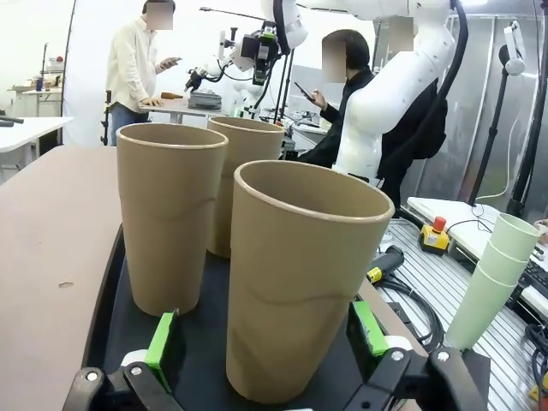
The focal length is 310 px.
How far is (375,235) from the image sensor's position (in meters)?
0.138

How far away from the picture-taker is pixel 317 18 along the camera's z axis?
3.304 metres

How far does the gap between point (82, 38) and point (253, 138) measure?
3097 mm

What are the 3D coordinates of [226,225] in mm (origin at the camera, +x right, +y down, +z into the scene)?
(-51, 19, 345)

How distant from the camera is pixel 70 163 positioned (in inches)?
22.81

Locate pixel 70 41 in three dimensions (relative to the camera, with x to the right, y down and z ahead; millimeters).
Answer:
(-1955, -1624, 2242)

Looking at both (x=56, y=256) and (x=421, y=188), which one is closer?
(x=56, y=256)

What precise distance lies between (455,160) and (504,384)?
3023mm

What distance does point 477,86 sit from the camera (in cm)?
241.2

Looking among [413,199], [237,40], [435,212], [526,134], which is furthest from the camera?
[526,134]

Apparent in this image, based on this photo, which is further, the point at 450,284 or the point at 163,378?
the point at 450,284

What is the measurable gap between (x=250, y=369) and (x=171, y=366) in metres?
0.085

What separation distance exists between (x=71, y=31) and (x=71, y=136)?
107.6 centimetres

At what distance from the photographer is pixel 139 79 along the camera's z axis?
1789mm

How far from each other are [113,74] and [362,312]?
2.179m

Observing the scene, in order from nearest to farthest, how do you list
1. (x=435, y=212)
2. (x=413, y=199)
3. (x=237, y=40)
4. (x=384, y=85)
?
(x=384, y=85)
(x=237, y=40)
(x=435, y=212)
(x=413, y=199)

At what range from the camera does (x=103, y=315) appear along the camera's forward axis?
0.228m

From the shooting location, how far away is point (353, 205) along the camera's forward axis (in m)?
0.189

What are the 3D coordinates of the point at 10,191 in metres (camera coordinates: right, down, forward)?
(-0.459, -0.030, 0.406)

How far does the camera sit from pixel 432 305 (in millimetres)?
585

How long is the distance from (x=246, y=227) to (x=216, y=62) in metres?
2.117

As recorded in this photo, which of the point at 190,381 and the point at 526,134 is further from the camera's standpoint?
the point at 526,134

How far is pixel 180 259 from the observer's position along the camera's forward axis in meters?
0.232
